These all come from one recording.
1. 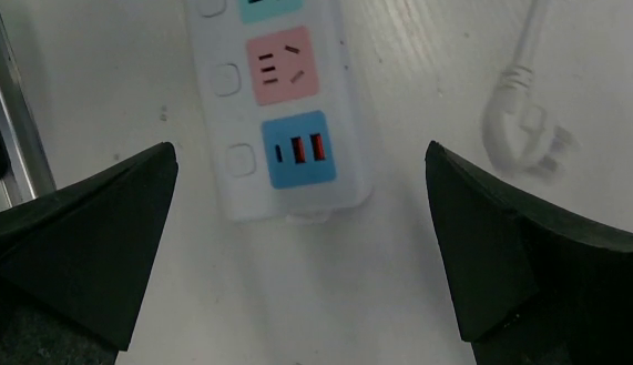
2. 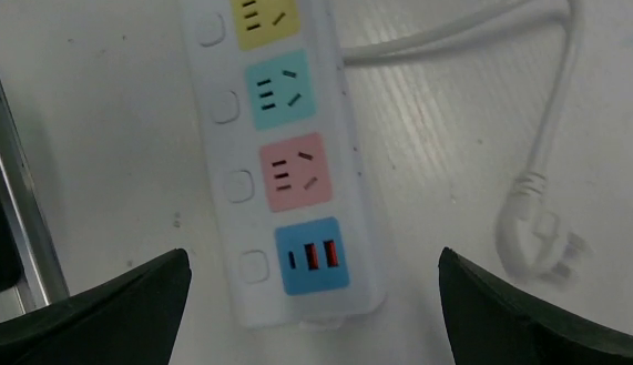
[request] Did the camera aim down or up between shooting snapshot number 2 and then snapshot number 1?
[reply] down
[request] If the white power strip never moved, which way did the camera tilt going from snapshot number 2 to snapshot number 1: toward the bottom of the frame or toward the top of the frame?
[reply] toward the bottom of the frame
